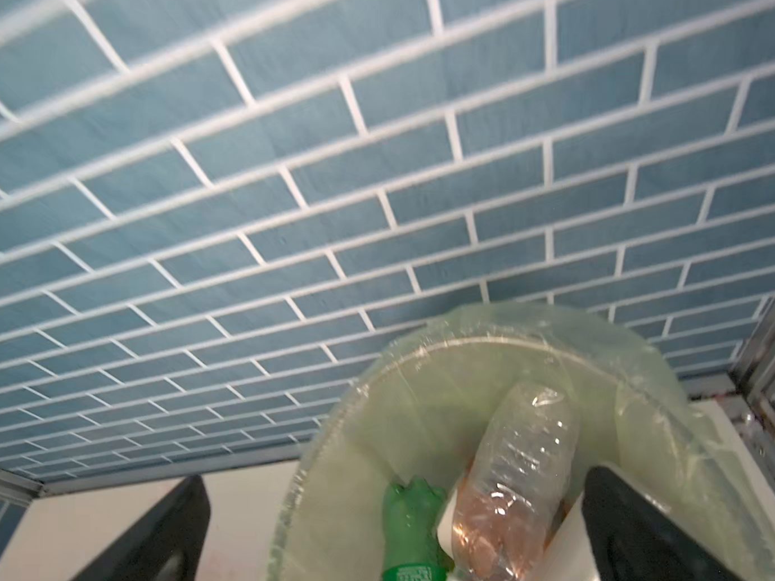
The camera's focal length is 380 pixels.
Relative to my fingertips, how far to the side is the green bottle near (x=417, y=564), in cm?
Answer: Centering the tool tip on the green bottle near (x=417, y=564) calls for a sideways translation of 2 centimeters right.
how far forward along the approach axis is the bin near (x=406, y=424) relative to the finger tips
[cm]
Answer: To be level with the bin near (x=406, y=424), the gripper must still advance 18 centimeters.
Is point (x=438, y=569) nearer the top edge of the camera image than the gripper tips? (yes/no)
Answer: No.
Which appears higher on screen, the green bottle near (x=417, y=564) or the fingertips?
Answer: In the photo, the fingertips appear higher than the green bottle near (x=417, y=564).
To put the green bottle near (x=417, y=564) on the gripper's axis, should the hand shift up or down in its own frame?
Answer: In the gripper's own frame, pointing straight at the green bottle near (x=417, y=564) requires the gripper to move down.
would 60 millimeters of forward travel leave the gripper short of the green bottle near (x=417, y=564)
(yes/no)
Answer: Yes.
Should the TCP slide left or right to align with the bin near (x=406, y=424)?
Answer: To bring the tool in line with the bin near (x=406, y=424), nudge it right.
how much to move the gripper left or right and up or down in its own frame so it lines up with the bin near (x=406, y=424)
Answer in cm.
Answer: In the gripper's frame, pointing the fingers straight at the bin near (x=406, y=424) calls for a shift of 2 centimeters right and 17 centimeters down.
